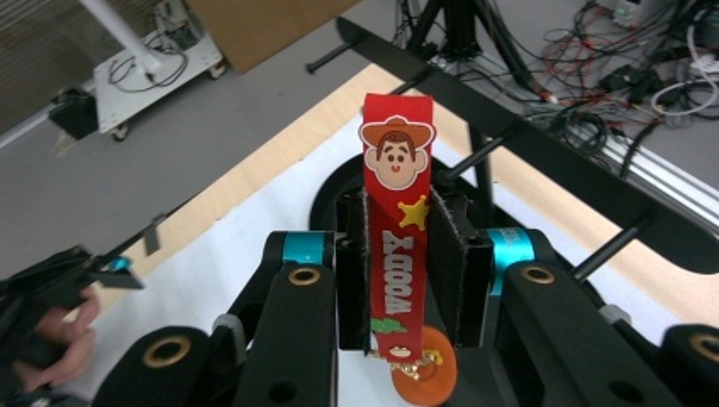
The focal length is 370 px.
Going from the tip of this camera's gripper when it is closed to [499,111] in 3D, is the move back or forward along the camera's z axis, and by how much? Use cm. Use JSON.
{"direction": "forward", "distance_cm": 5.9}

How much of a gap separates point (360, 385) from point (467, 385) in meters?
0.088

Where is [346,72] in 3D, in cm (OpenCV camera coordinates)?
(-5.1, -54.5, 153.4)

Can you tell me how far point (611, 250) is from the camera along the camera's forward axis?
0.428ft

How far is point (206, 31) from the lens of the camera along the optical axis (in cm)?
186.5

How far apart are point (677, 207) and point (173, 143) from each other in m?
1.777

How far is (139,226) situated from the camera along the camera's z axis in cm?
141.4

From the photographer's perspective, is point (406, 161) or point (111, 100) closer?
point (406, 161)

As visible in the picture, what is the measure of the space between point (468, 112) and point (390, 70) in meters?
0.068

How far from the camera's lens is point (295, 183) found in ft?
1.469

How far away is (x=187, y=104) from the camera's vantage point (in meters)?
1.736

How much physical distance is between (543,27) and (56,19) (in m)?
2.308

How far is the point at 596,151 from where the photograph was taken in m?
1.029

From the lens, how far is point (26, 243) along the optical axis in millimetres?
1558

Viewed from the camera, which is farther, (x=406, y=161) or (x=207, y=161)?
(x=207, y=161)

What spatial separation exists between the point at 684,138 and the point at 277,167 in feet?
3.660

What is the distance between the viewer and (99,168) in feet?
5.518

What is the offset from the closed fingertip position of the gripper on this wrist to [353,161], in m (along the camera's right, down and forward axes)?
(-0.015, -0.051, 0.288)

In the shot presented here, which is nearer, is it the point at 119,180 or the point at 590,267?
the point at 590,267

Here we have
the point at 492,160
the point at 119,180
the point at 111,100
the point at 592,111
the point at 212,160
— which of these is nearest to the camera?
the point at 492,160

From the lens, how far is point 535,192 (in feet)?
1.205

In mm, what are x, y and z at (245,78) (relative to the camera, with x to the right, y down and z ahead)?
(-530, -577, 1709)

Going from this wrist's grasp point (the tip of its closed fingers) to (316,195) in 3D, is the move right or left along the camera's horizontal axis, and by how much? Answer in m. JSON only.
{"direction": "left", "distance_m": 0.054}

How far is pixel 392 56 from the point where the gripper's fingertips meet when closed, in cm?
14.5

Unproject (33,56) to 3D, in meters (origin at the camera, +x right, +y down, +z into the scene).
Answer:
(-1.707, -0.766, 1.920)

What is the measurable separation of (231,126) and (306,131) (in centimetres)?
117.0

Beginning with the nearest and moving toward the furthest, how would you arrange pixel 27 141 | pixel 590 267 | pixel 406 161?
pixel 406 161
pixel 590 267
pixel 27 141
